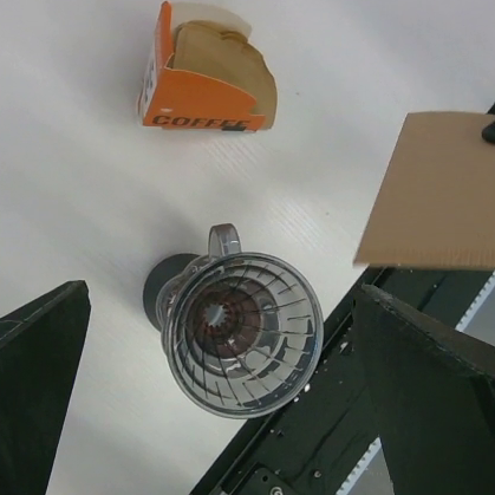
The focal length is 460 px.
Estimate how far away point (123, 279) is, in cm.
47.7
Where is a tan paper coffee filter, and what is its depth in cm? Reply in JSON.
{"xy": [464, 202], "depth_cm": 20.4}
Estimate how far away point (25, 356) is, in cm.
10.4
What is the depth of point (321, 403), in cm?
53.2
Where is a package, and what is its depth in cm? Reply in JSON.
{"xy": [207, 80], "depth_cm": 37.4}
